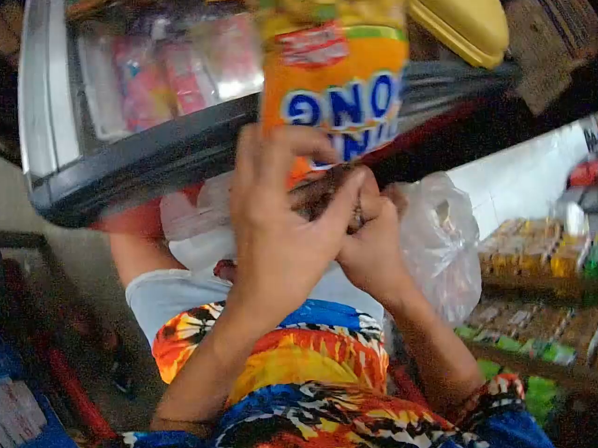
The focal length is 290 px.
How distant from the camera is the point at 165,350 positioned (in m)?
0.383

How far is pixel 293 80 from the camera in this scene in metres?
0.128

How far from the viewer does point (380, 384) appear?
38.2 centimetres

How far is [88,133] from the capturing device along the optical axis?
186 millimetres

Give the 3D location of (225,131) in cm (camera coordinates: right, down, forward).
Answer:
(-4.7, -6.1, 17.7)

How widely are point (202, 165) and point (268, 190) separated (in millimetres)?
62

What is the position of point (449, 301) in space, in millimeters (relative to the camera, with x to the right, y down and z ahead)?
(315, 156, 519)

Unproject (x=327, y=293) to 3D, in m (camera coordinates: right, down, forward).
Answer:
(0.048, 0.111, 0.454)

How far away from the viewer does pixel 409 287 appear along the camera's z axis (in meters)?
0.240

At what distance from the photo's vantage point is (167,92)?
1.015 ft

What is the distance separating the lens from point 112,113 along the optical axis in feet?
0.804

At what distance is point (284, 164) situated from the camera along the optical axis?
0.146m

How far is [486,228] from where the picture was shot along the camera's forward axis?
4.743 ft
